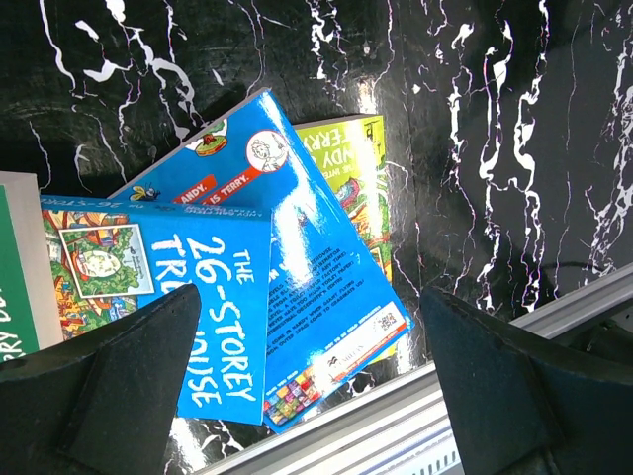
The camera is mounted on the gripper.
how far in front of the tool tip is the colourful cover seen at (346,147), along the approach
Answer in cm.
I'd say 12.7 cm.
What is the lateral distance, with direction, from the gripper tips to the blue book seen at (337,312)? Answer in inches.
Looks like 0.6 in to the right.
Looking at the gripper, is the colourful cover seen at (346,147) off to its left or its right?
Right for the colourful cover seen at (346,147).
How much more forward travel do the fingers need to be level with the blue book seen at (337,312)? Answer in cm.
Still 5.1 cm.
